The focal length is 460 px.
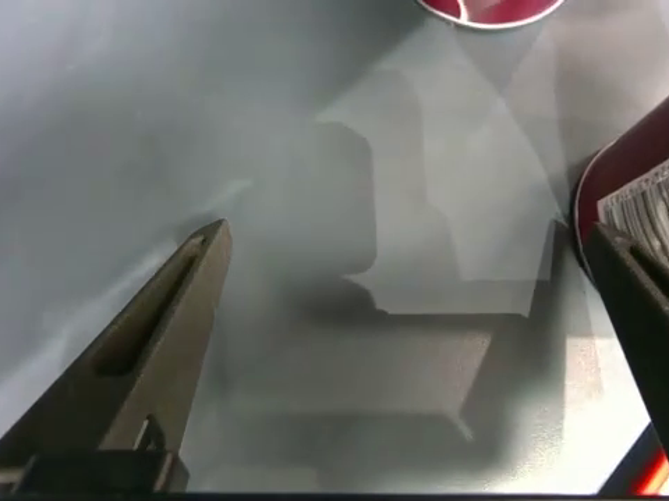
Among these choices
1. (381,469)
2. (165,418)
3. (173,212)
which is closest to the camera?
(165,418)

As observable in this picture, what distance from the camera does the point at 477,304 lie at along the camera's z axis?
0.126 metres

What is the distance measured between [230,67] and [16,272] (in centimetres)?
8.6

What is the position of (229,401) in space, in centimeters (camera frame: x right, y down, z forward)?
(-2.8, 4.0, 12.3)

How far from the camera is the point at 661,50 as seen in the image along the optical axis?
0.478ft

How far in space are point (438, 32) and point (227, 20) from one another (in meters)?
0.070

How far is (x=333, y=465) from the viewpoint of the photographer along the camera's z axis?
11.7 cm

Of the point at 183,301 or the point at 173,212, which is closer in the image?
the point at 183,301

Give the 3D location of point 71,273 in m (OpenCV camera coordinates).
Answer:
(-0.073, 0.007, 0.134)

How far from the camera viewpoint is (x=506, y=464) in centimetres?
11.5

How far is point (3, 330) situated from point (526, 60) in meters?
0.175

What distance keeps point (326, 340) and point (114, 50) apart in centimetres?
11.5

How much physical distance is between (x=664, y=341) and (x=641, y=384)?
1.4 centimetres

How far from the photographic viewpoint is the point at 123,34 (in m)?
0.154

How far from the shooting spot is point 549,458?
0.115 meters

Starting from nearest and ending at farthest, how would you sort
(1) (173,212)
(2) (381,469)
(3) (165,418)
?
(3) (165,418)
(2) (381,469)
(1) (173,212)

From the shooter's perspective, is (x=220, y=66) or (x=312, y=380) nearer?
(x=312, y=380)

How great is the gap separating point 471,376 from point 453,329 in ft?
0.045

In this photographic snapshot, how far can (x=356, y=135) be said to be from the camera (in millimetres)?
142

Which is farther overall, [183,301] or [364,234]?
[364,234]

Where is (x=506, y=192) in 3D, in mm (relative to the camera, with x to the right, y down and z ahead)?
(52, -18, 135)

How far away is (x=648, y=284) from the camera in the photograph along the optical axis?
9.1 cm

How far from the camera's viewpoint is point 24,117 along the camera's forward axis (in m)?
0.147
